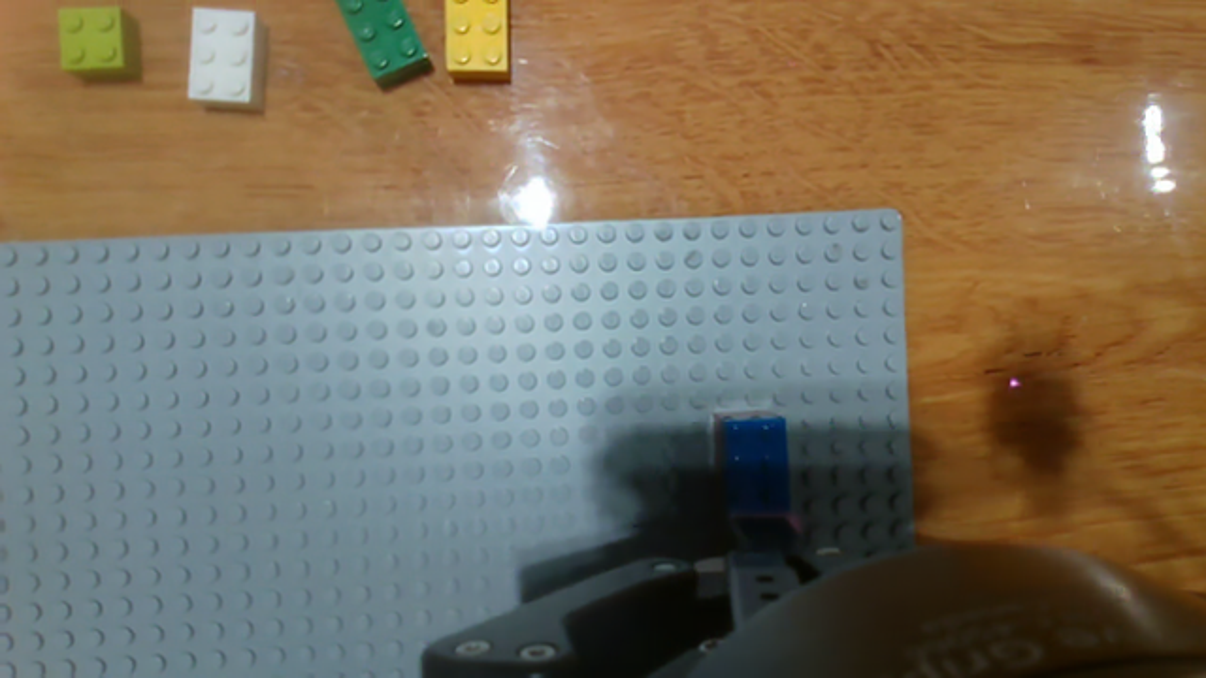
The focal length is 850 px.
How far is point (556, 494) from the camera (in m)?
0.238
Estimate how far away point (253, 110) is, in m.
0.233
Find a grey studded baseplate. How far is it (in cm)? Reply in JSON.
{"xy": [336, 422], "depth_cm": 23.4}
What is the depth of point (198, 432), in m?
0.232
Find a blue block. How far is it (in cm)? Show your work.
Location: (756, 435)
Opposite edges: (724, 468), (788, 465)
Apparent size = sqrt((788 - 724)^2 + (468 - 465)^2) = 64 px
Real size: about 1.5 cm
Distance from the camera = focal length * real size / apparent size = 850 * 1.5 / 64 = 19.9 cm
